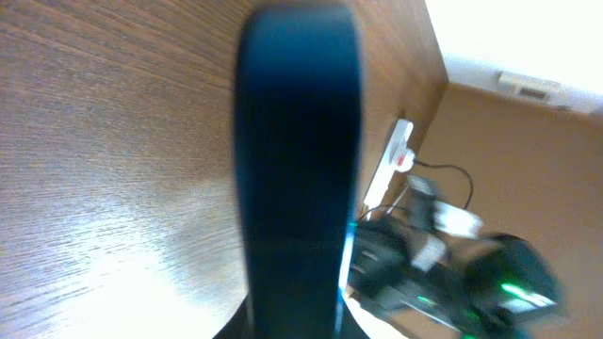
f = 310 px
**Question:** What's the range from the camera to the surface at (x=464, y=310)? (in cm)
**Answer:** 31.2 cm

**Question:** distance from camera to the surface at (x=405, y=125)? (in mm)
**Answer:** 677 mm

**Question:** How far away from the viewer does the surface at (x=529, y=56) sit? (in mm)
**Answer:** 592 mm

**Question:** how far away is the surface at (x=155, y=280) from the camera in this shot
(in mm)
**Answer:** 261 mm

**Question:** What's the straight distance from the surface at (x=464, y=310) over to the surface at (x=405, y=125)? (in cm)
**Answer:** 44.2 cm

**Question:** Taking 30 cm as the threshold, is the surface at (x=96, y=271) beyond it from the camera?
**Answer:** No

